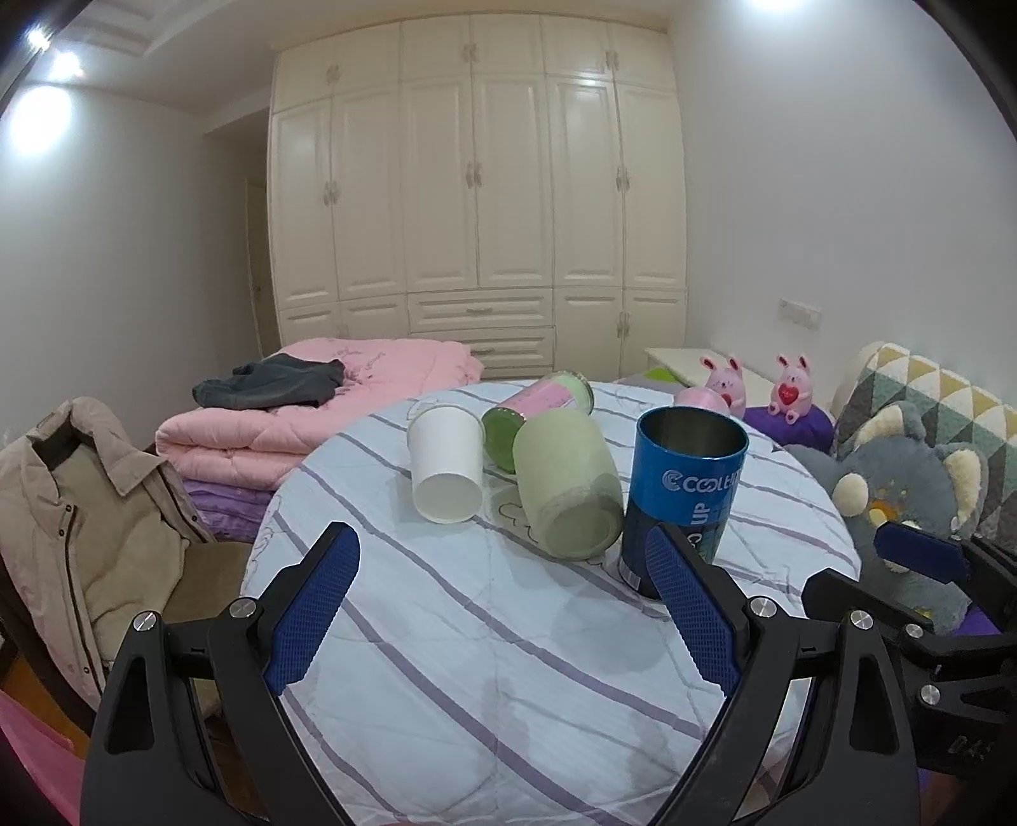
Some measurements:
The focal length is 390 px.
**Question:** Determine the physical width of the white cup at pixel column 445, row 467. In millimeters, please. No need to be exact. Tell me briefly.
**Answer:** Roughly 58 mm.

**Question:** Determine whether the pale green cup at pixel column 567, row 483 or the striped quilt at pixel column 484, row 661 is closer to the camera. Tell me briefly.
**Answer:** The striped quilt, by the look of it.

**Question:** Quick one: depth of the white cup at pixel column 445, row 467, in millimeters? No need to be exact. Tell me briefly.
**Answer:** Its depth is about 277 mm.

